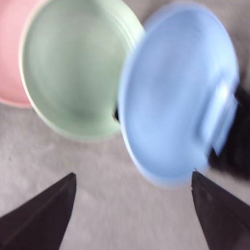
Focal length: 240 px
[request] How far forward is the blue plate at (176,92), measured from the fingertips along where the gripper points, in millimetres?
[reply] About 198mm along the axis.
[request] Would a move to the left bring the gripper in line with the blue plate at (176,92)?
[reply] No.
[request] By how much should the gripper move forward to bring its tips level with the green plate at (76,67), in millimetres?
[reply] 231mm ahead.
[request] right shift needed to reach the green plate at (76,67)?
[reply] No.
